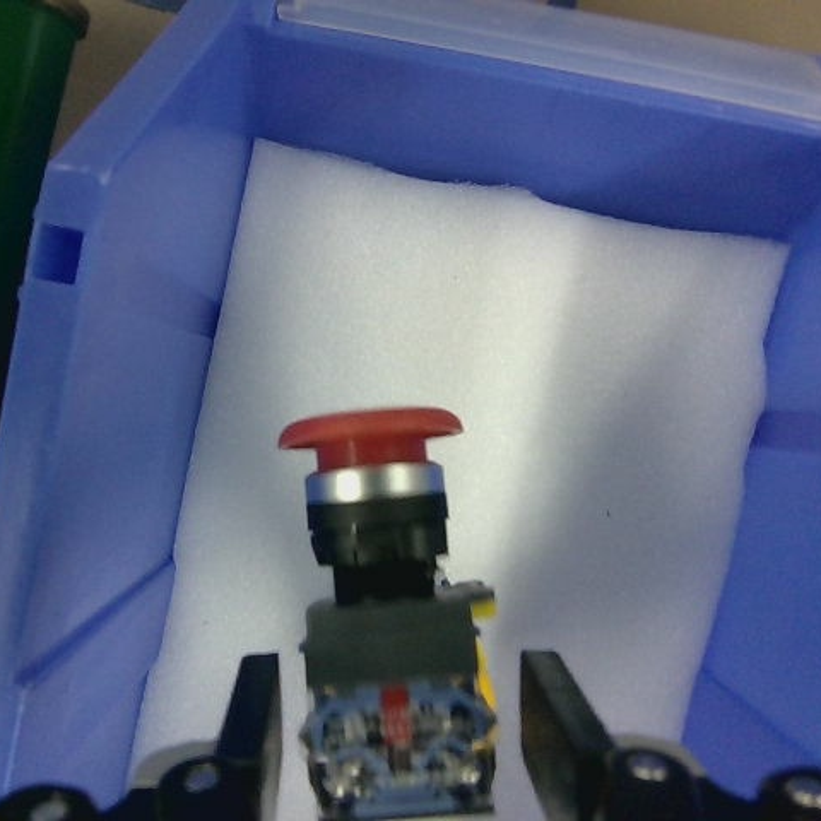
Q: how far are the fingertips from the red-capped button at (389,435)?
It's 5.3 cm.
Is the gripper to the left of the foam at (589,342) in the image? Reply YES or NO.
YES.
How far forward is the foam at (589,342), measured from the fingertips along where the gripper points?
8.6 cm ahead.
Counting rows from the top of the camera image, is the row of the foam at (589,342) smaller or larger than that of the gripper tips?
The row number is smaller for the foam at (589,342).
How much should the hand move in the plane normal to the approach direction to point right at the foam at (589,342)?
It's 6.2 cm right and 6.9 cm up in the gripper's frame.
